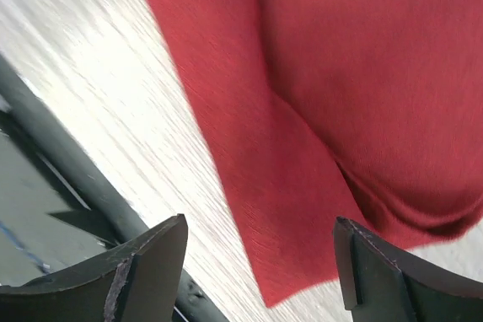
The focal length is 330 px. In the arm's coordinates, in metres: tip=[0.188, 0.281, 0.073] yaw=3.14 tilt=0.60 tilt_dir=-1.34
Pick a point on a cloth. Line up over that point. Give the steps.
Cloth: pixel (375, 105)
Spot straight below the gripper: (271, 202)
Error right in the picture ≈ 0.054 m
Error up in the picture ≈ 0.051 m
Picture right, in the arm's axes = (cos(yaw), sin(yaw)) = (cos(3.14), sin(3.14)) = (-1.000, 0.002)
Picture up, in the arm's axes = (-sin(yaw), cos(yaw)) = (-0.002, -1.000)
Move = error right × picture right + error up × picture up = 0.054 × (-1.000, 0.002) + 0.051 × (-0.002, -1.000) = (-0.054, -0.051) m
Goal = tip + move = (0.188, 0.281) + (-0.054, -0.051) = (0.134, 0.230) m
Length of the move = √((-0.054)² + (-0.051)²) = 0.074 m
Already lined up (within 0.02 m)? 0.074 ≥ 0.02, so no
